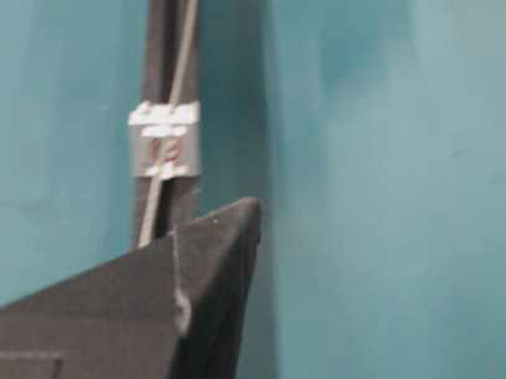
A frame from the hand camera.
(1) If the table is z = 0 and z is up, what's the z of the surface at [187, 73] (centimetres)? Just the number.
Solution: 3.7
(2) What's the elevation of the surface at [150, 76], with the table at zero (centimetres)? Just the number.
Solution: 3.8
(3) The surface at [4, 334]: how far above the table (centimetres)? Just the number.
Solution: 18.5
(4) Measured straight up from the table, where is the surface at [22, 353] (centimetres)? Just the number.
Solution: 18.7
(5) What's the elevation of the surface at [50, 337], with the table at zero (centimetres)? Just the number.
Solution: 18.5
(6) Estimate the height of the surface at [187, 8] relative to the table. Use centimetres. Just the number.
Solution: 3.4
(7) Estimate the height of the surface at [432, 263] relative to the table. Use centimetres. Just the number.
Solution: 0.0
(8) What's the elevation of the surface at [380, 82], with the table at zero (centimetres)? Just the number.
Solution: 0.0
